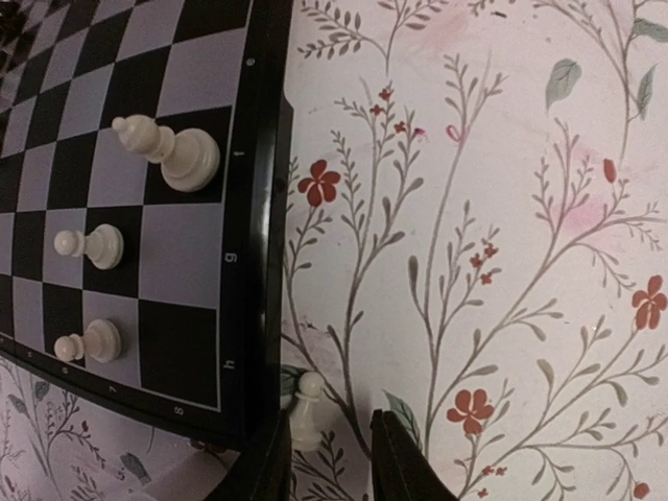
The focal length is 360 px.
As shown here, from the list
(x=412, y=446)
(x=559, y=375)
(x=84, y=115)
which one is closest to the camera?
(x=412, y=446)

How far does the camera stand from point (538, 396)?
9.4cm

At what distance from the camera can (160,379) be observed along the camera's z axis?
103 mm

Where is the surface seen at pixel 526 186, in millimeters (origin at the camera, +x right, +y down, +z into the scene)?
(61, -19, 99)

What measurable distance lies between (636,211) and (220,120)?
14.2 centimetres

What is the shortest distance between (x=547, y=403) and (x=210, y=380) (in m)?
0.11

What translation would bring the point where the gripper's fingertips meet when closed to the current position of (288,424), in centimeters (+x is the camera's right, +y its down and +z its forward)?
(-1.4, 0.5, 1.0)

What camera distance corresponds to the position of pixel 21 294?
0.407 ft

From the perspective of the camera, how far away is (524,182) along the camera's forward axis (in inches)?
3.92

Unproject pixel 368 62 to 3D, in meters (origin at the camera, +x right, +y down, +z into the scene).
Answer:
(0.013, -0.064, 0.113)

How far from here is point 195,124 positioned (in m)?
0.11

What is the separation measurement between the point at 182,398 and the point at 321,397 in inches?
1.80

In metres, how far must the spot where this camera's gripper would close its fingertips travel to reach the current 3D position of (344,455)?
0.02

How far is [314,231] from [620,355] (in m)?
0.11

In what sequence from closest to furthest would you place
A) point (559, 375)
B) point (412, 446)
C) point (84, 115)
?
point (412, 446)
point (559, 375)
point (84, 115)

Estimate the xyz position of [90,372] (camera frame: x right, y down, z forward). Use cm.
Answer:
(-9.4, 4.9, 11.1)

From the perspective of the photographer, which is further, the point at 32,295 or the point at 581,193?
the point at 32,295

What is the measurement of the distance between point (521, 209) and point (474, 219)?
16 millimetres

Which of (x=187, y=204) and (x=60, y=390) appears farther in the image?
(x=60, y=390)

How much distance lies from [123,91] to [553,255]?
0.542ft

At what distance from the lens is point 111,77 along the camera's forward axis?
4.64 inches

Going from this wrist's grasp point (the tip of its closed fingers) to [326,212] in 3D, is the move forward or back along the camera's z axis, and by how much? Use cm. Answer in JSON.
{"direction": "forward", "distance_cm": 1.9}

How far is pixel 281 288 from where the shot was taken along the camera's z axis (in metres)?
0.11

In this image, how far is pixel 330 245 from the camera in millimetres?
111

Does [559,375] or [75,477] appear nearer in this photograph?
[559,375]

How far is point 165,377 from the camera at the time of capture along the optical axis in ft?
0.34

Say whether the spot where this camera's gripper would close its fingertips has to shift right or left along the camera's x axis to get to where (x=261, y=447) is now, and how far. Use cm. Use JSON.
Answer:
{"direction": "left", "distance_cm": 1.7}
